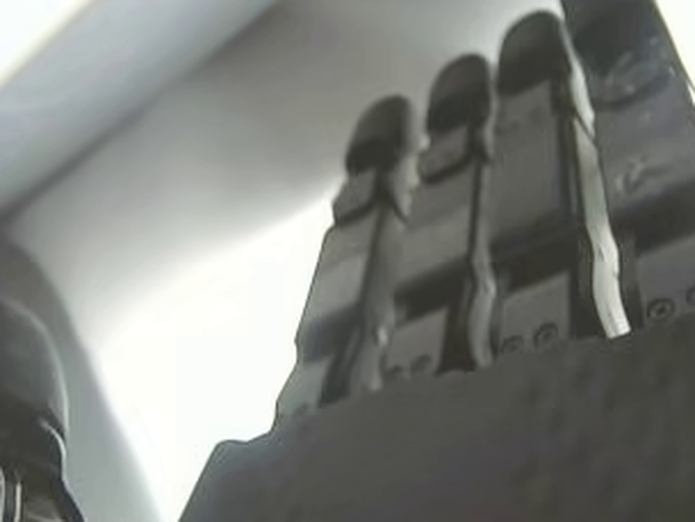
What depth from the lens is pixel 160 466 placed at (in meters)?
0.516

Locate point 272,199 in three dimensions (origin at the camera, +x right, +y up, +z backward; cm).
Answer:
(-4.2, 3.5, -42.5)

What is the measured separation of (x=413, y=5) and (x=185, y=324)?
23.7 cm

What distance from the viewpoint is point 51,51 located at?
277mm

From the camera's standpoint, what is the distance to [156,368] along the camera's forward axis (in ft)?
1.608

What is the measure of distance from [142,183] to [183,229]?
3.6 centimetres

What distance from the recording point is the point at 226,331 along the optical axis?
0.462 m

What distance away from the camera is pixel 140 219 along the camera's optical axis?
45.8 centimetres

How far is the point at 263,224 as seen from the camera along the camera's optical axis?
0.432 metres

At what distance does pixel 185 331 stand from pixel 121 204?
87 mm

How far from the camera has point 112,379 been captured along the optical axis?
0.505m

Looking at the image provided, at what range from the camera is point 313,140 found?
40.7cm

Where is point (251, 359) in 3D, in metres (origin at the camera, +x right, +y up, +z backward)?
(-0.059, -0.060, -0.464)

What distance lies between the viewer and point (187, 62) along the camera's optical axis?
393 millimetres

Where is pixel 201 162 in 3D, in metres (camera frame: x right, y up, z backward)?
(-0.083, 0.056, -0.432)
